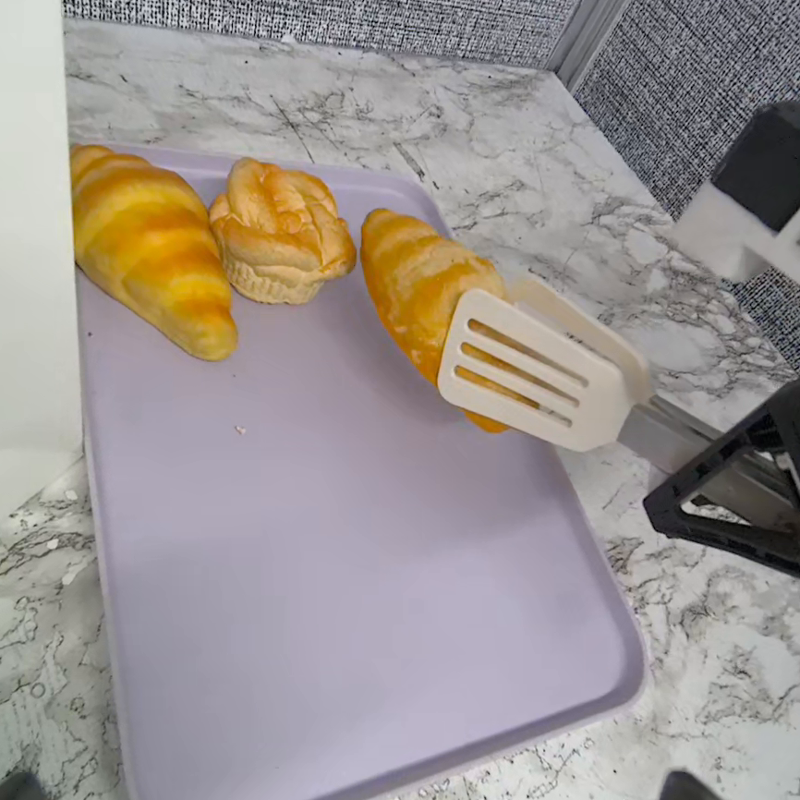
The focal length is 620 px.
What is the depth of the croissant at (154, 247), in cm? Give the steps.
True size ~ 7.2 cm
Edge pixels: (116, 299), (195, 193)
Size in the image = sqrt((195 - 116)**2 + (299 - 193)**2) = 132 px
Distance = focal length * true size / size in the image = 620 * 7.2 / 132 = 33.8 cm
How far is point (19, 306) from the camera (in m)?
0.20
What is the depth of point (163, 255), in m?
0.32
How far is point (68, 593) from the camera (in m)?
0.27
